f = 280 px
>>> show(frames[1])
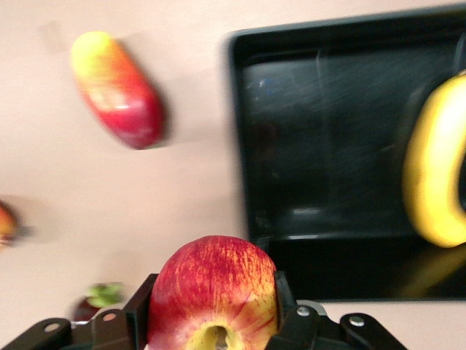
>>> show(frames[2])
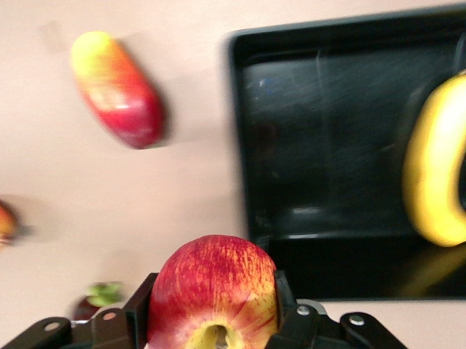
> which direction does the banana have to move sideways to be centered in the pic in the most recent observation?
left
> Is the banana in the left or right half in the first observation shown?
right
